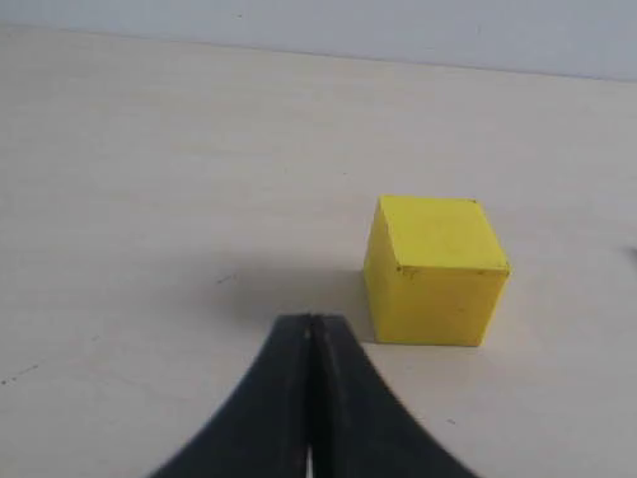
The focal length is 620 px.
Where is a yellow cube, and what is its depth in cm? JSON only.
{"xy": [435, 271], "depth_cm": 31.9}
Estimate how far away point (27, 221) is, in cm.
40.3
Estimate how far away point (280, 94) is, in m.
0.59
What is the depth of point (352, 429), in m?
0.08
